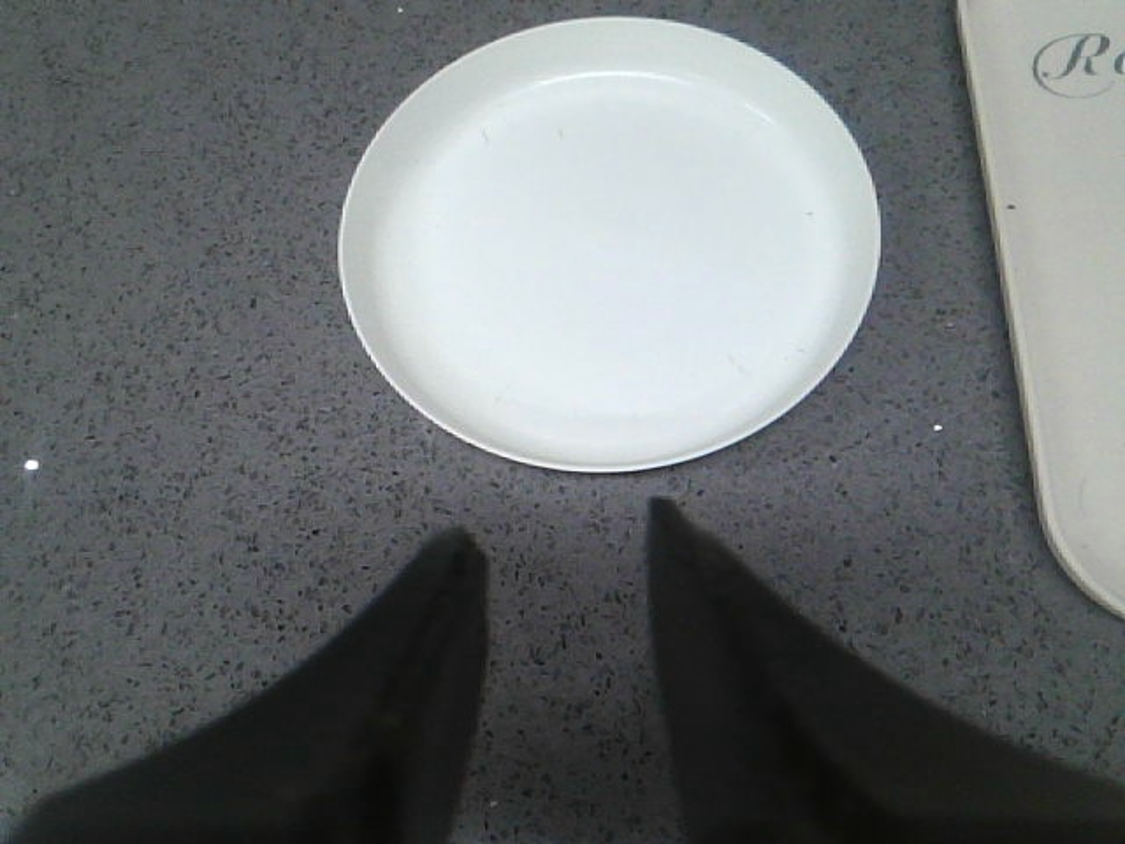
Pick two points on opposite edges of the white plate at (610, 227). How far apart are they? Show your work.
True size: about 18.4 cm
Opposite edges: (340, 244), (878, 244)
Size in pixels = 878 - 340 = 538 px
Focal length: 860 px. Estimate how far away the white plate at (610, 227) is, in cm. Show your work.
Depth = focal length * true size / size in pixels = 860 * 18.4 / 538 = 29.4 cm
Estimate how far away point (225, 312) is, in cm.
32.0
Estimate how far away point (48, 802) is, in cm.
6.1
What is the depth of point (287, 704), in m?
0.075
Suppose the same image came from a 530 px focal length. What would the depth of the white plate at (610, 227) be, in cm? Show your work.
Depth = focal length * true size / size in pixels = 530 * 18.4 / 538 = 18.1 cm
